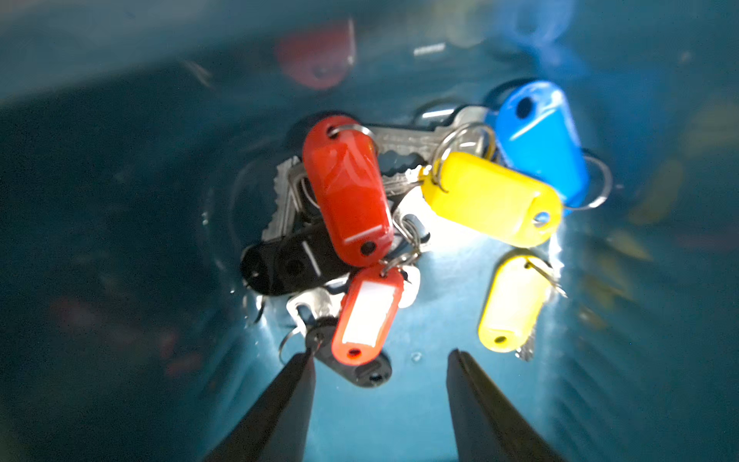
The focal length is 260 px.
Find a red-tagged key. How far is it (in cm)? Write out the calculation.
Location: (340, 159)
Endpoints: (327, 118), (372, 263)
Size in pixels = √((372 - 327)² + (263 - 118)²) = 152 px
True size ≈ 4.7 cm
Distance = focal length × true size / size in pixels = 260 × 4.7 / 152 = 8.0 cm
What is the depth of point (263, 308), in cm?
10.8
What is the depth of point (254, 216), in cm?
9.4
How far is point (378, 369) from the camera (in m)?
0.121
